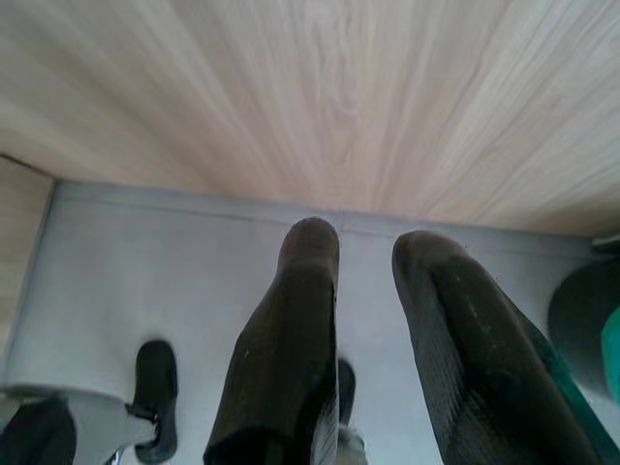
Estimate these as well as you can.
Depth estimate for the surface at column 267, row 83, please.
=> 0.299m.
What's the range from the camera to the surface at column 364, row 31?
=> 0.225m.
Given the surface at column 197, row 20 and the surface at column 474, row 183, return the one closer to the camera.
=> The surface at column 197, row 20.
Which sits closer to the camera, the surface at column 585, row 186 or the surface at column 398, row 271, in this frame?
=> The surface at column 398, row 271.
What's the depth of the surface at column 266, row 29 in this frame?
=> 0.235m.
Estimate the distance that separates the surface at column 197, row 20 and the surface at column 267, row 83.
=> 0.074m.
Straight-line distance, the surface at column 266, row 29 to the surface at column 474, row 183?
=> 0.308m.
